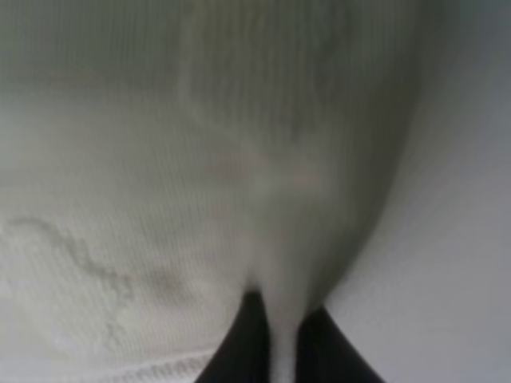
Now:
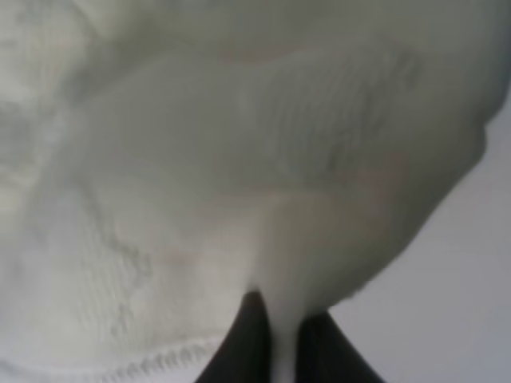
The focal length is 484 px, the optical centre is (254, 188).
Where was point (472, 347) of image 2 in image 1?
[410, 342]
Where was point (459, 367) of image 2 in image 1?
[398, 365]
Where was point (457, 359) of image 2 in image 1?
[394, 357]
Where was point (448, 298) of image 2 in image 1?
[367, 290]
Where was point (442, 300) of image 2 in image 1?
[360, 293]
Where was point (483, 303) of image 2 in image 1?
[414, 291]
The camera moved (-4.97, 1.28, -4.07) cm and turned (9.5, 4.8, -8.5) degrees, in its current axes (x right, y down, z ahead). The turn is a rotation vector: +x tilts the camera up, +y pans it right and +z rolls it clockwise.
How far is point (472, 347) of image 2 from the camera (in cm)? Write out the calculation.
Match in image 1: (410, 342)
Lens distortion: small
Corrected for the turn = (410, 342) rotated by (-9.5, -4.8, 8.5) degrees = (344, 452)
Shift in x = 344 - 472 = -128 px
Pixels from centre = 344 - 254 = 90 px
Depth = (focal length * move right - pixels from centre * move ahead) / shift = (484 * (-4.97) - 90 * (-4.07)) / (-128) = (-2405.48 - (-366.3)) / (-128) = -2039.18 / (-128) = 15.9 cm
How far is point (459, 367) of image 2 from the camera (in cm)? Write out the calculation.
Match in image 1: (398, 365)
Lens distortion: small
Corrected for the turn = (398, 365) rotated by (-9.5, -4.8, 8.5) degrees = (329, 476)
Shift in x = 329 - 459 = -130 px
Pixels from centre = 329 - 254 = 75 px
Depth = (focal length * move right - pixels from centre * move ahead) / shift = (484 * (-4.97) - 75 * (-4.07)) / (-130) = (-2405.48 - (-305.25)) / (-130) = -2100.23 / (-130) = 16.2 cm
